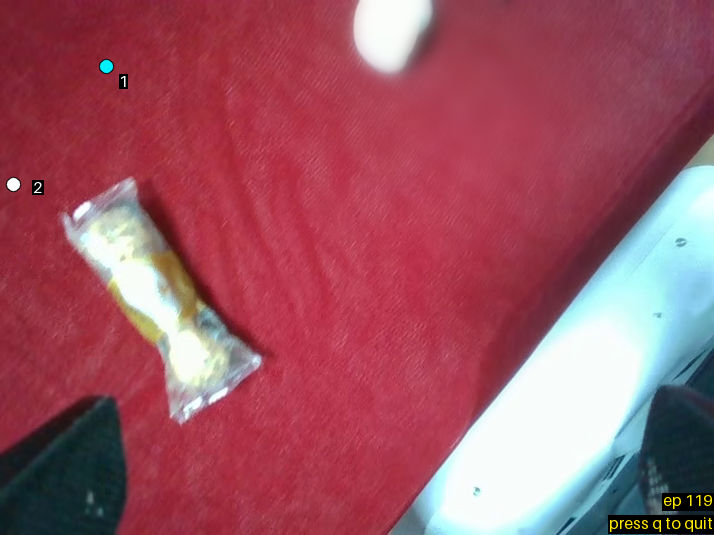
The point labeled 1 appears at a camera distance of 41.0 cm.
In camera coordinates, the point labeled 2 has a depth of 40.2 cm.
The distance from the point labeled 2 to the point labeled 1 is 8.9 cm.
